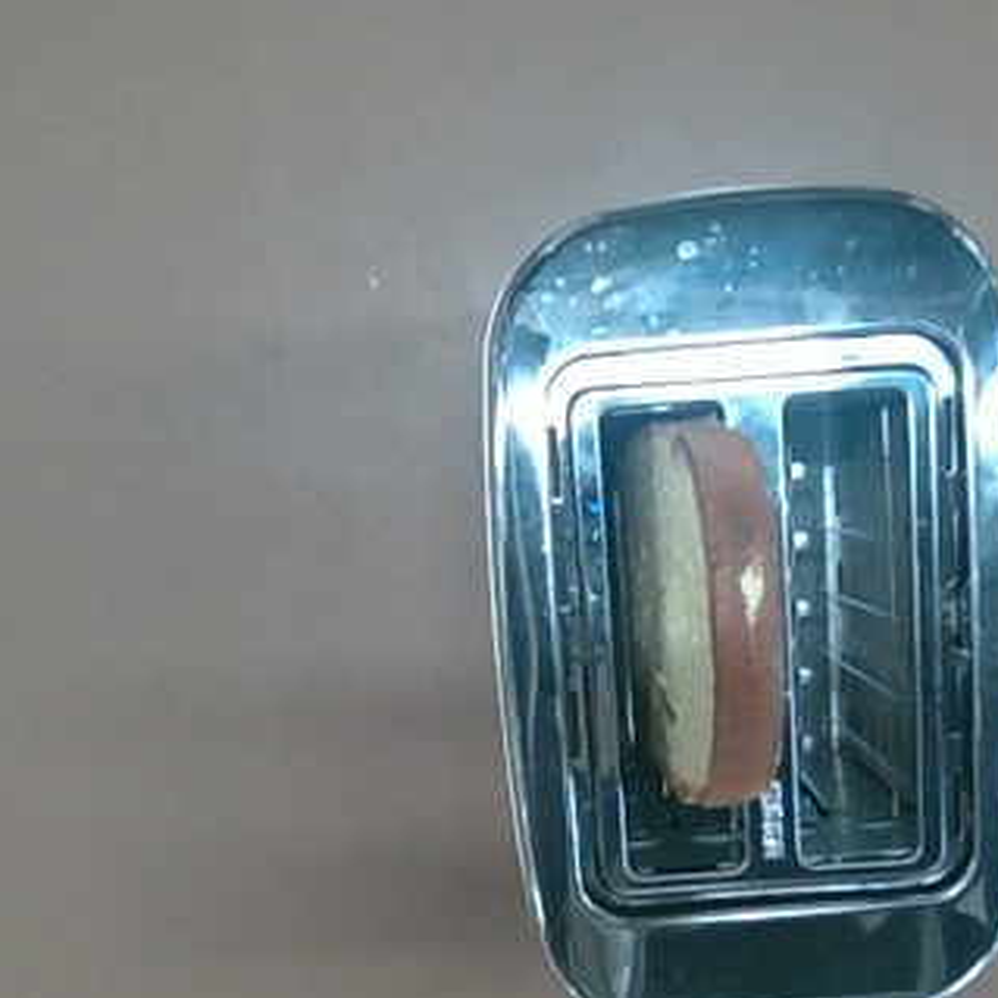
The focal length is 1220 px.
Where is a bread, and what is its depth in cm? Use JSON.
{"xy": [705, 558], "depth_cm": 30.4}
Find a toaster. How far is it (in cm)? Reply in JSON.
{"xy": [830, 323], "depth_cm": 33.6}
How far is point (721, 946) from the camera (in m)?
0.365
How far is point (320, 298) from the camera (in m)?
0.515
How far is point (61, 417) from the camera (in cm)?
52.4
